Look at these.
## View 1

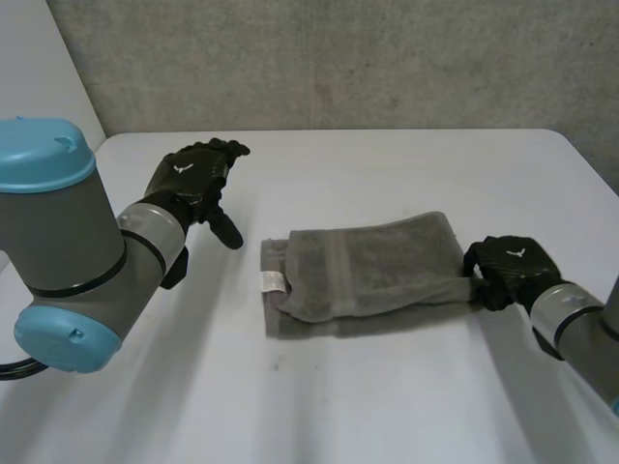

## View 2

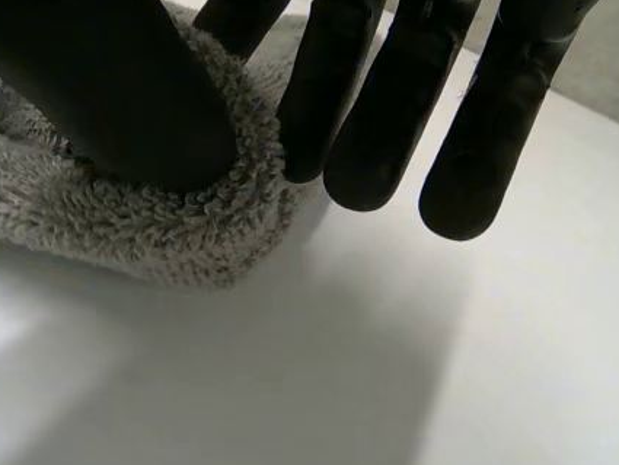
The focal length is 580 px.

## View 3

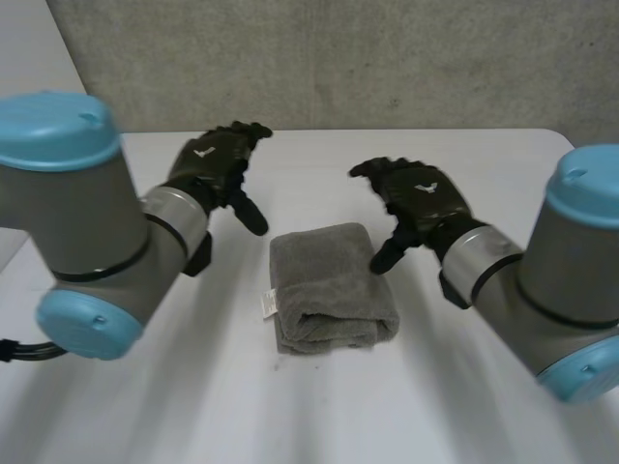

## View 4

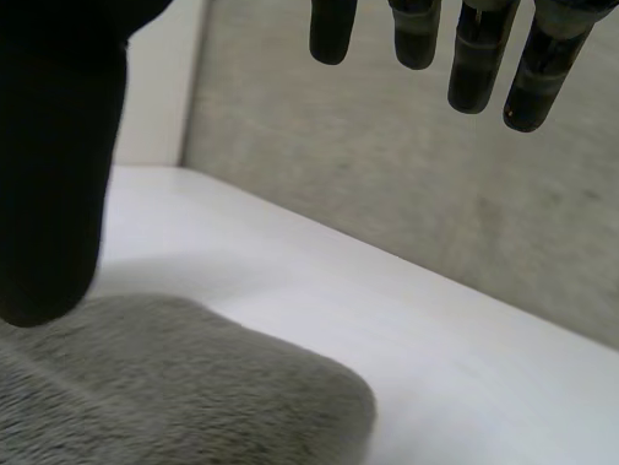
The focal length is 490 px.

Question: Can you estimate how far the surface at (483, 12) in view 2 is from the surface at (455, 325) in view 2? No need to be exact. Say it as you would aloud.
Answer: Forty-three centimetres.

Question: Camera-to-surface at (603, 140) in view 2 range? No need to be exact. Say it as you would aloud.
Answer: Fifty-four centimetres.

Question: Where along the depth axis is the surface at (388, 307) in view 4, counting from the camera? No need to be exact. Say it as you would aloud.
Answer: Fifty-two centimetres.

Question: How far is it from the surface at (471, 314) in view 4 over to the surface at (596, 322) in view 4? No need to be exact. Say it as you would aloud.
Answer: Sixteen centimetres.

